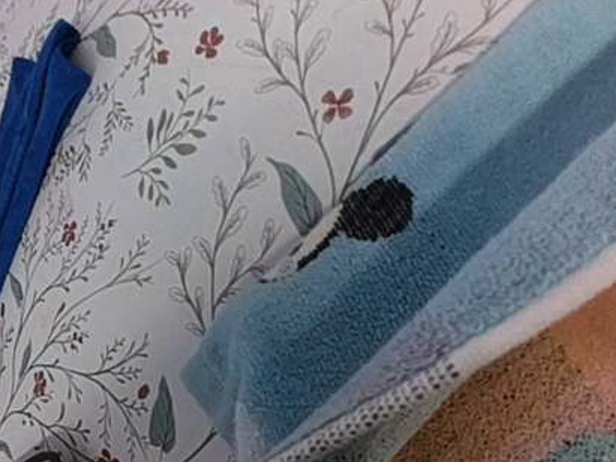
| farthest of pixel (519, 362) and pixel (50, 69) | Pixel (50, 69) |
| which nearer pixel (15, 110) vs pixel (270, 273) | Pixel (270, 273) |
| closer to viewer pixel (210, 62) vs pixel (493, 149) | Pixel (493, 149) |
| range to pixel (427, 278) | 142 mm |
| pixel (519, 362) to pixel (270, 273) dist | 86 mm |
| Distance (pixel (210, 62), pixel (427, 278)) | 140 mm |
